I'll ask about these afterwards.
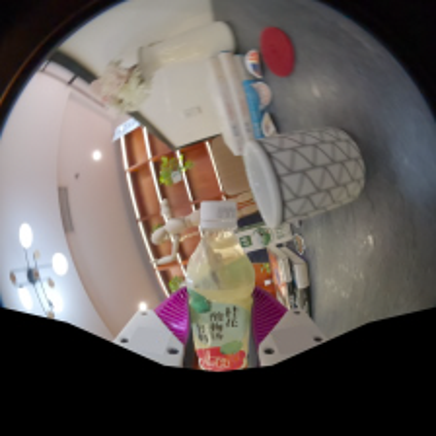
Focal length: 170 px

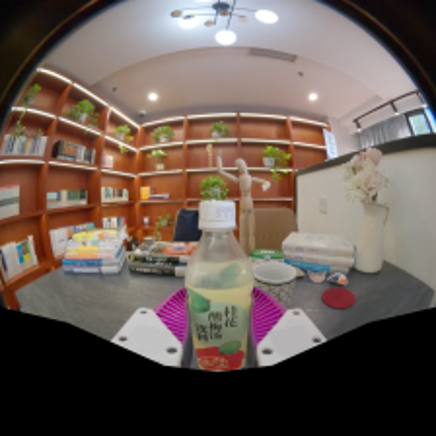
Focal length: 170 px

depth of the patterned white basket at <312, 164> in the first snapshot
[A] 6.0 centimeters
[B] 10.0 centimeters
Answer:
[B] 10.0 centimeters
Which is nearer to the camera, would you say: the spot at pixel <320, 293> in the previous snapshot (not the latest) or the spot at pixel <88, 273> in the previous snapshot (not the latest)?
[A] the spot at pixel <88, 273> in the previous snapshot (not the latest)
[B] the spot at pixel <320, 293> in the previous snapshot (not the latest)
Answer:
[B] the spot at pixel <320, 293> in the previous snapshot (not the latest)
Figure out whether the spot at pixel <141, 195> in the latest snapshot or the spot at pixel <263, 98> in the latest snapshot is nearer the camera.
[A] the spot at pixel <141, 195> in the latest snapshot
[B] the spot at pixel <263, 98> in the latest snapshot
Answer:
[B] the spot at pixel <263, 98> in the latest snapshot
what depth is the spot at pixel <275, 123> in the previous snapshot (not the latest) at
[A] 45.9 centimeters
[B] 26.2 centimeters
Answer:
[B] 26.2 centimeters
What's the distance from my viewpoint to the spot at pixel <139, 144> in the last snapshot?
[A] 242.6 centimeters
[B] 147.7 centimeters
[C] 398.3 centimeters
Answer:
[A] 242.6 centimeters
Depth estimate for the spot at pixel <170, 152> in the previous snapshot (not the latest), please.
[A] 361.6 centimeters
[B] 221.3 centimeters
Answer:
[B] 221.3 centimeters
